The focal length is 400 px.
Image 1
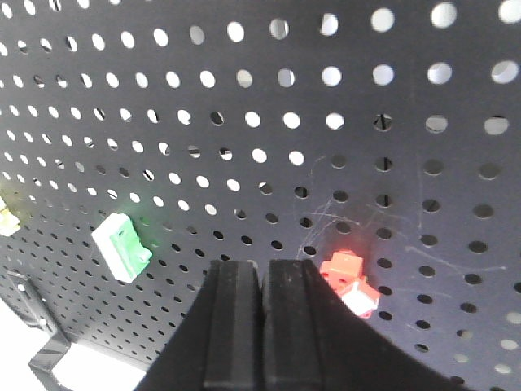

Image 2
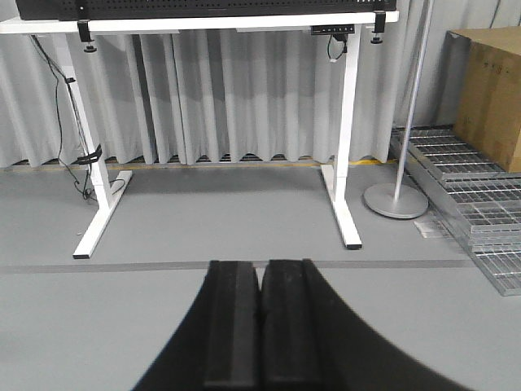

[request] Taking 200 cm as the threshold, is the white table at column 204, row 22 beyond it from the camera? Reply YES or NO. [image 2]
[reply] NO.
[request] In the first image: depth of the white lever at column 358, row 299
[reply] About 17.8 cm.
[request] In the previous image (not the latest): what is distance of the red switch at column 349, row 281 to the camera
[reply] About 17.9 cm.
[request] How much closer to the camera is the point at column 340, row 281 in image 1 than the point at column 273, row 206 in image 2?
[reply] 168.6 cm.
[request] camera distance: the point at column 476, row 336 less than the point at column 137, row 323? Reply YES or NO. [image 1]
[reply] YES.
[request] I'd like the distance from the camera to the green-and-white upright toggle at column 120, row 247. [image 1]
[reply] About 22.5 cm.
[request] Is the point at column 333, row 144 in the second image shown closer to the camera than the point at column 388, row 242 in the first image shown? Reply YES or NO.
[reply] NO.
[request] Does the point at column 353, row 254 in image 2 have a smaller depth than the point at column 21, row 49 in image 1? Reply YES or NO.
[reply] NO.
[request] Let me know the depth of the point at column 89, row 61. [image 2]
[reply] About 197.9 cm.
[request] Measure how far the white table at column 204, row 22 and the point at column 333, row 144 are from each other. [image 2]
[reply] About 117.4 cm.
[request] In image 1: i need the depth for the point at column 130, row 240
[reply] About 22.9 cm.
